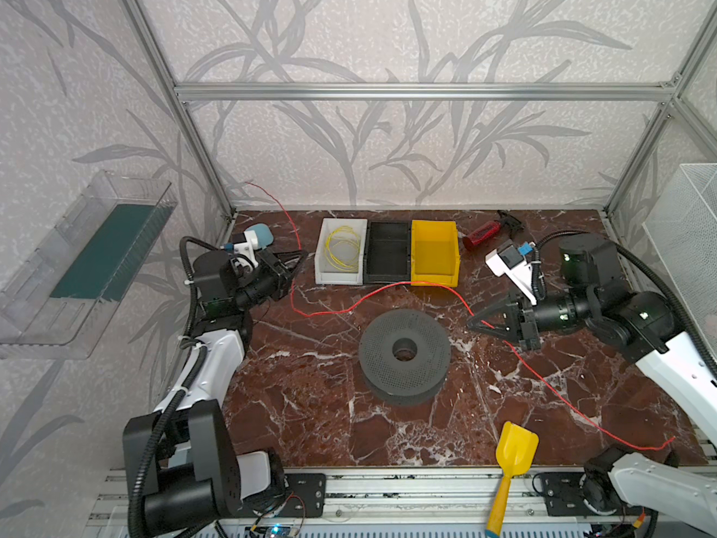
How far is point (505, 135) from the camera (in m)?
1.093
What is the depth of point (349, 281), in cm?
104.4
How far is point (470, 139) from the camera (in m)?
1.101
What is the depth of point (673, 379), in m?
0.461
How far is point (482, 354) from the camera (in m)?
0.936
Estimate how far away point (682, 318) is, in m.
0.482
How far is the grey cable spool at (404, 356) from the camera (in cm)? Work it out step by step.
Edges: (370, 321), (439, 390)
Real size ≈ 21.0 cm
Size in pixels = √((439 - 370)² + (390 - 321)²) = 98 px
Focal length ≈ 400 px
Depth = focal length · real size / size in pixels = 400 · 21.0 / 98 = 85.7 cm
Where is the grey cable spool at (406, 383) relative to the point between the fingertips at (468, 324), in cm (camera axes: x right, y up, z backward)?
-9.2, -16.1, -20.2
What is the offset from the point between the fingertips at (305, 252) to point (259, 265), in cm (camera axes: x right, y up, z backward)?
-6.6, -2.2, 7.6
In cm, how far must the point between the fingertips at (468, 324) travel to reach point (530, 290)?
11.4
